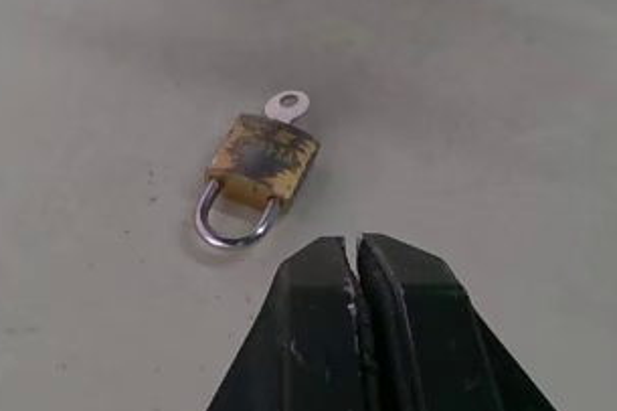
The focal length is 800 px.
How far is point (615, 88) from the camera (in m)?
0.240
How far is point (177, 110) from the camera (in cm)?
21.7
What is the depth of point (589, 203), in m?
0.211
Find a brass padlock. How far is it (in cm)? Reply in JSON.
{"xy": [266, 156], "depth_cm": 20.1}
